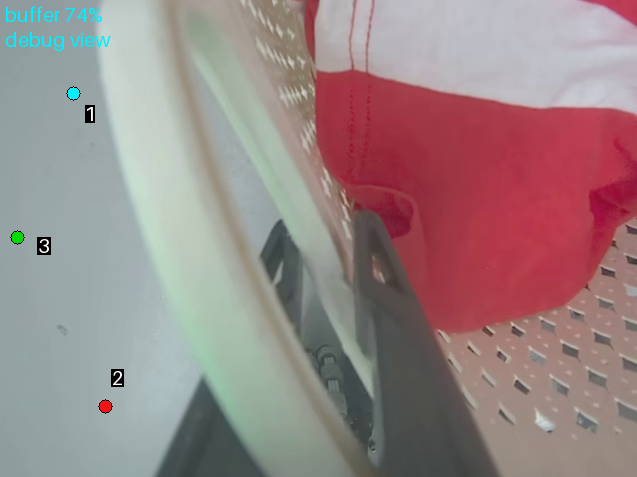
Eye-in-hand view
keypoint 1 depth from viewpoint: 45 centimetres
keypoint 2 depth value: 56 centimetres
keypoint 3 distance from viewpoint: 50 centimetres
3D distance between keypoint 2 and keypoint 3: 22 centimetres
